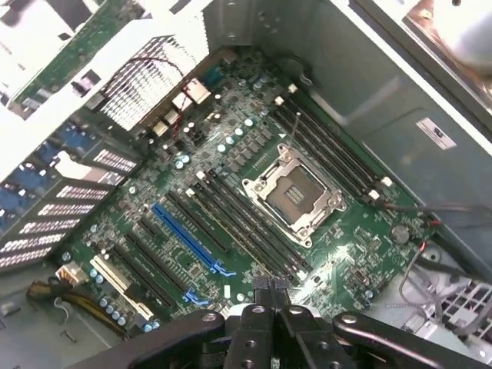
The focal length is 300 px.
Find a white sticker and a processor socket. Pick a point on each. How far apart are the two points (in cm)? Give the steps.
White sticker: at (426, 124), depth ≈ 23.4 cm
Processor socket: at (293, 192), depth ≈ 33.4 cm
Difference in the image plane ≈ 10.3 cm
Depth difference = 33.4 − 23.4 = 10.0 cm
Distance = √(difference in the image plane² + depth difference²) = √(10.3² + 10.0²) = 14.4 cm
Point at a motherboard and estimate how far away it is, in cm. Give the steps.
Pixel: (251, 187)
Edge pixels: (141, 331), (342, 129)
Size in the image = √((342 − 141)² + (331 − 129)²) = 285 px
Actual size ≈ 30.9 cm
Depth = focal length × actual size / size in the image = 300 × 30.9 / 285 = 32.5 cm
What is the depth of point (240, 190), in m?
0.333
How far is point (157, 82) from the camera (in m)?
0.267
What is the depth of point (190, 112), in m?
0.327
